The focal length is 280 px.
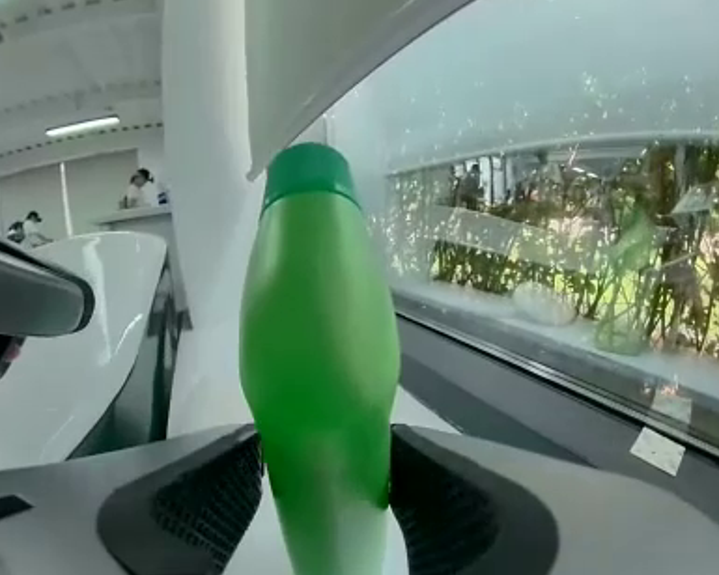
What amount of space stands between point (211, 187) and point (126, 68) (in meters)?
4.620

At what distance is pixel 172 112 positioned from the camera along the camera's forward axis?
0.492 metres

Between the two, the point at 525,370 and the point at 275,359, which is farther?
the point at 525,370

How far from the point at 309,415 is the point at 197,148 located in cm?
67.9

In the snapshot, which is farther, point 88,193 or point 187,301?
point 88,193

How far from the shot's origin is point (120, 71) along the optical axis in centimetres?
260.8

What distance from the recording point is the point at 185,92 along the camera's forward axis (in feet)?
1.612

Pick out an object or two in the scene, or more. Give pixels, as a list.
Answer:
- window (652, 256)

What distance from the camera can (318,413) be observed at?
0.245ft

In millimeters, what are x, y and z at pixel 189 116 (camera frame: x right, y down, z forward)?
(-376, -395, 510)

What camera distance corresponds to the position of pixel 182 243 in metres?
0.567

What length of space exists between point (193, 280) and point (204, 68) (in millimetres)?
515

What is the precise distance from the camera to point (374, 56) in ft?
0.553

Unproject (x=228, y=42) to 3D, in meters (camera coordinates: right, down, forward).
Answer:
(-0.291, -0.594, 0.497)

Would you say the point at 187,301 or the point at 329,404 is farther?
the point at 187,301

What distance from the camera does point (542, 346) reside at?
335 mm

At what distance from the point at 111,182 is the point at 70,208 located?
1206 millimetres

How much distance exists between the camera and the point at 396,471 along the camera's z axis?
0.307 feet
